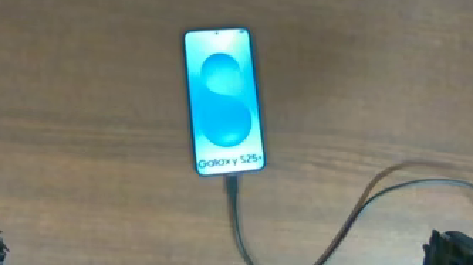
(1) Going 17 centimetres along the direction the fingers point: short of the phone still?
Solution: Yes
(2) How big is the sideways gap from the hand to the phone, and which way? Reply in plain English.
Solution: From here, 0.4 centimetres to the right.
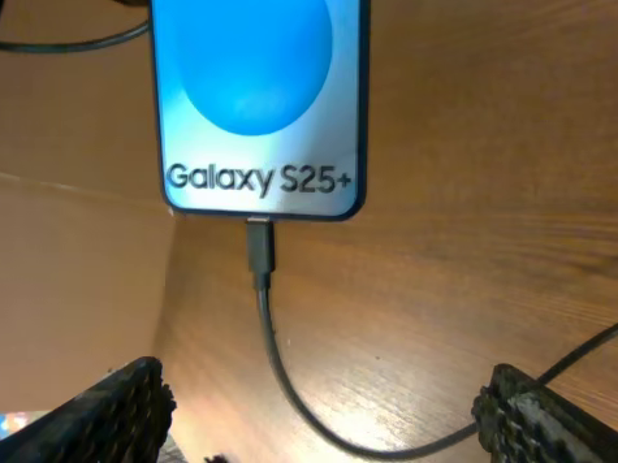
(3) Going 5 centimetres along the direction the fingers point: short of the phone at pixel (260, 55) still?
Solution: Yes
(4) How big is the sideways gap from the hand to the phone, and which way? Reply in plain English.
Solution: From here, 2.1 centimetres to the left.
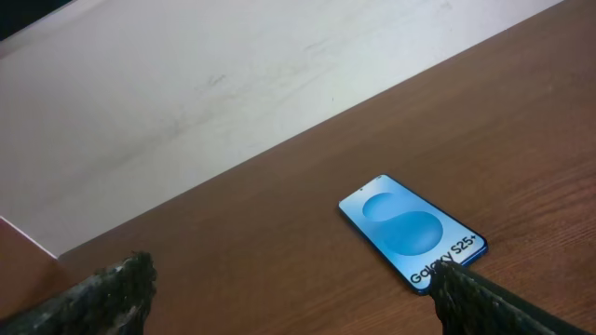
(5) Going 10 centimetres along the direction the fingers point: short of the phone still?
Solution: Yes
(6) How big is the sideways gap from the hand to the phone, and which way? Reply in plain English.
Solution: From here, 11.2 centimetres to the right.
